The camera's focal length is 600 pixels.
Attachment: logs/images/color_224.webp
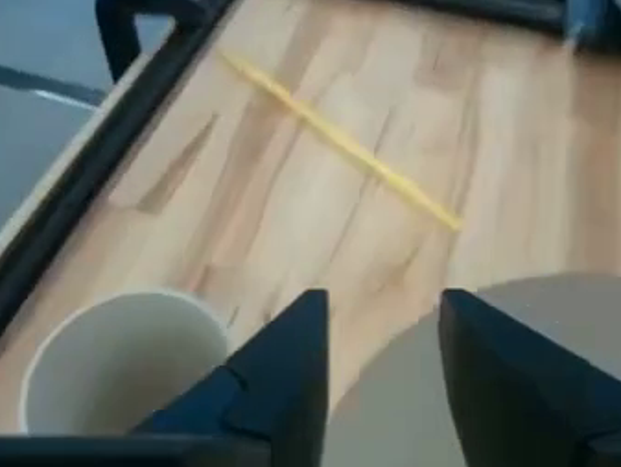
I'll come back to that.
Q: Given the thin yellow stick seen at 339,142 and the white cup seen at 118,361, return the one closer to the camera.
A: The white cup
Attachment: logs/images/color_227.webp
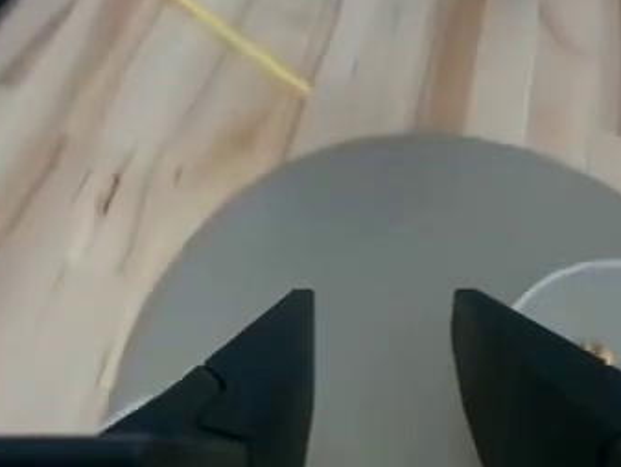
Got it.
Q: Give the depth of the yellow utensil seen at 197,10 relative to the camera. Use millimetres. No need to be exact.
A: ~465mm
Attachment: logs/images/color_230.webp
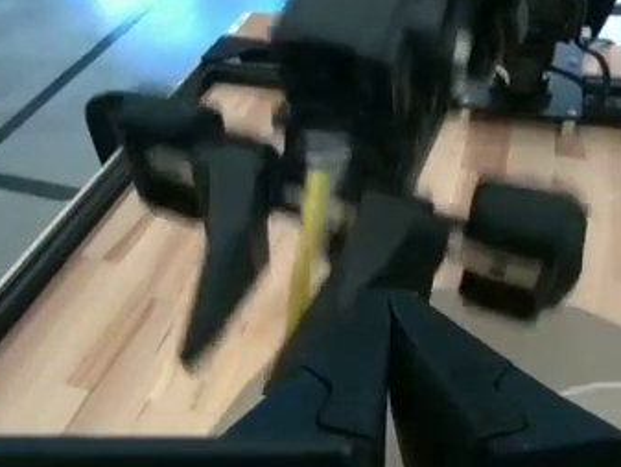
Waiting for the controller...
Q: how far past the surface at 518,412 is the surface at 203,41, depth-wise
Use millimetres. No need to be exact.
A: ~2615mm
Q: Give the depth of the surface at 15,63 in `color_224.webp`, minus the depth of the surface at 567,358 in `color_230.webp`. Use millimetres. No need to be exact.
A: 1412mm
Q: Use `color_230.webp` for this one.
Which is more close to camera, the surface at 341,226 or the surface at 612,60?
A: The surface at 341,226
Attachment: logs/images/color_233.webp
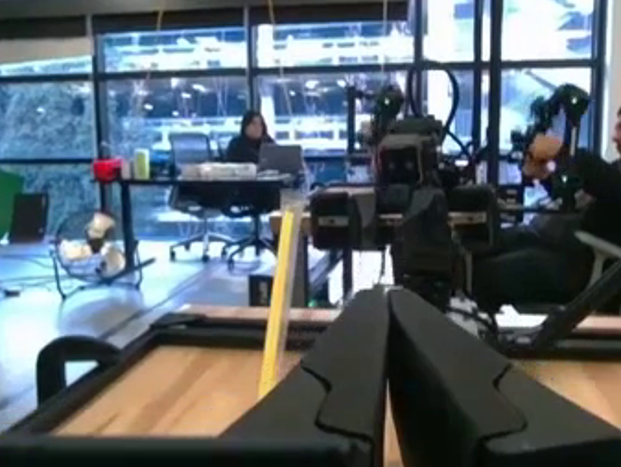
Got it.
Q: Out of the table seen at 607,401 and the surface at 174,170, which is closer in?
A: The table seen at 607,401
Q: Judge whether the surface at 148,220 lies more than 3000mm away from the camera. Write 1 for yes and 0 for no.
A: 1
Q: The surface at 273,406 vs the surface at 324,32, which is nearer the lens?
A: The surface at 273,406
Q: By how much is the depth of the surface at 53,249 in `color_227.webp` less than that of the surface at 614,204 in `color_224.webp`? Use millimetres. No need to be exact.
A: 57mm
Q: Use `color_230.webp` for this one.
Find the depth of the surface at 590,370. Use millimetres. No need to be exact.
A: ~414mm
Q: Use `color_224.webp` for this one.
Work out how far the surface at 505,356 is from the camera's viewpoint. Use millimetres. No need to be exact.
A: ~77mm
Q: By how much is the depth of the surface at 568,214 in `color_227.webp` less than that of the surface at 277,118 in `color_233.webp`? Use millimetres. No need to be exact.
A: 4192mm
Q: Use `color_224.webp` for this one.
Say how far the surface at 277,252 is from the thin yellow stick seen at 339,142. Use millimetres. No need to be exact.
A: ~110mm
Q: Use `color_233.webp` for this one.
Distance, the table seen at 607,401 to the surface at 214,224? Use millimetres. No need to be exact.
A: ~4299mm
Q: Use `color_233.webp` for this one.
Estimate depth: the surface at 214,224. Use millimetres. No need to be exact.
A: ~4773mm
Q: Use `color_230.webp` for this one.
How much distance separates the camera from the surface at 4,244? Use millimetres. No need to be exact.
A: ~1845mm
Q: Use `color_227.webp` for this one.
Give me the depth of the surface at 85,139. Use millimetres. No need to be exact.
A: ~406mm
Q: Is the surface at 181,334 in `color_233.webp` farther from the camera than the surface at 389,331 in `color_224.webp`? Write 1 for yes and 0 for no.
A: 1
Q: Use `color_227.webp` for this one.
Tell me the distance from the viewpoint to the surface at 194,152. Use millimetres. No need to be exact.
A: ~402mm
